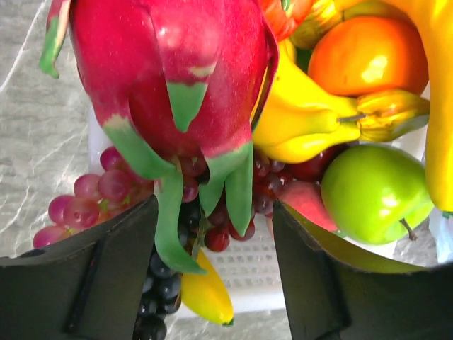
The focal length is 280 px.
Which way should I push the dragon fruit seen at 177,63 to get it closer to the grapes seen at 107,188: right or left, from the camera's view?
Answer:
left
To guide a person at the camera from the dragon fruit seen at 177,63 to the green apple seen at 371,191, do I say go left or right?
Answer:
right
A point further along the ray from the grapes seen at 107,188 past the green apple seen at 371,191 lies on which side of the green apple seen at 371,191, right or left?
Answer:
right
